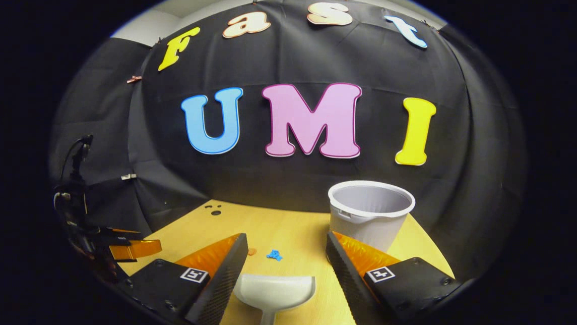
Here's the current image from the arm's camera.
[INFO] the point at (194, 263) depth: 8.0 centimeters
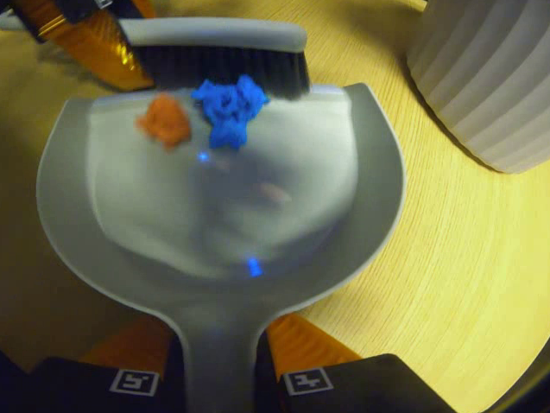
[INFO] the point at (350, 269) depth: 12.6 centimeters
